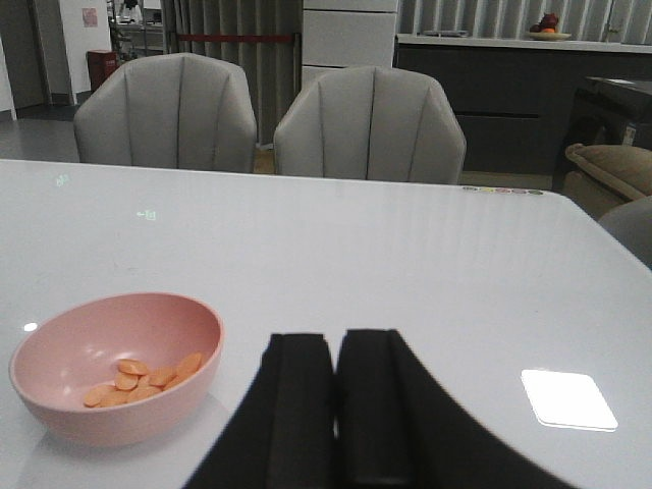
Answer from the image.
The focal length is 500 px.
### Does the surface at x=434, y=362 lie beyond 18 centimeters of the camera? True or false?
True

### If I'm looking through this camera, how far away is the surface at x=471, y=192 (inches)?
34.0 inches

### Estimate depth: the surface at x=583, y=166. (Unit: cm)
141.4 centimeters

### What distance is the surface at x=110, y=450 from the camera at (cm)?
32.4 centimeters

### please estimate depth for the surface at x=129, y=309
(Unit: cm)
38.3 centimeters

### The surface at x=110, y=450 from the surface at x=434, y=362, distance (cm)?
25.3 centimeters

